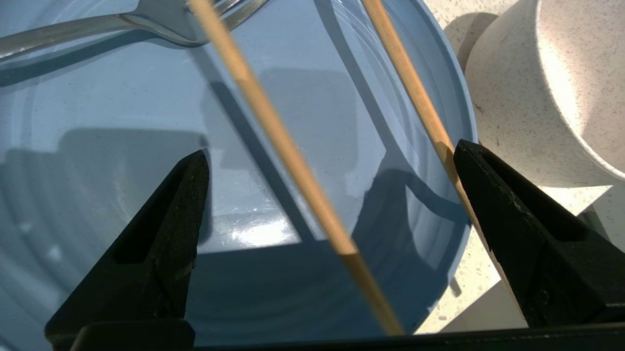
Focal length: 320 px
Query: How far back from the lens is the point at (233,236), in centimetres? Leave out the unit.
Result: 12.4
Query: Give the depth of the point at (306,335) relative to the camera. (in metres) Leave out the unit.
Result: 0.123
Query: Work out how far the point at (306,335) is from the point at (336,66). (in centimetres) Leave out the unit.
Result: 11.7
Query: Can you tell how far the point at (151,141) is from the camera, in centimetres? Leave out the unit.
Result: 11.9
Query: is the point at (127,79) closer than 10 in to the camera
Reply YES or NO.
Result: YES
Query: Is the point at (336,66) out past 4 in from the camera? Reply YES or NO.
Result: YES
